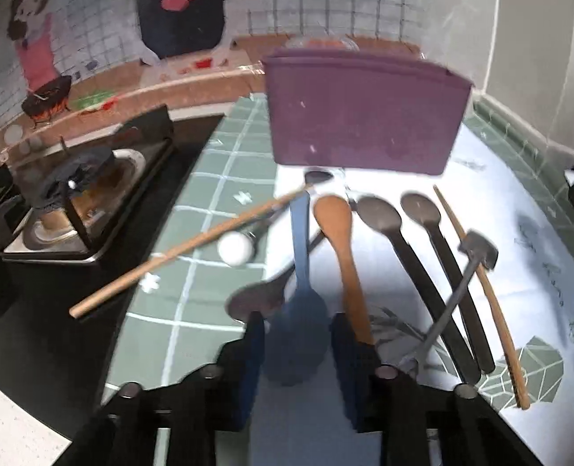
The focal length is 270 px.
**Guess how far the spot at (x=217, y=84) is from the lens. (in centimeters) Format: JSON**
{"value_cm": 40.9}

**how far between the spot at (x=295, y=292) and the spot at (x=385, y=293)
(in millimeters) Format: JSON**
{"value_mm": 55}

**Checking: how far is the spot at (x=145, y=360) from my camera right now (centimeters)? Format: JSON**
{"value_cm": 12.7}

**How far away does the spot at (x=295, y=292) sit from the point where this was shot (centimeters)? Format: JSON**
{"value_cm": 15.9}

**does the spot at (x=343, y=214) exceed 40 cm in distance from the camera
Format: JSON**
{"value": false}

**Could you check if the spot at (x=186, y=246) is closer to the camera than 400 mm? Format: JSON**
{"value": true}

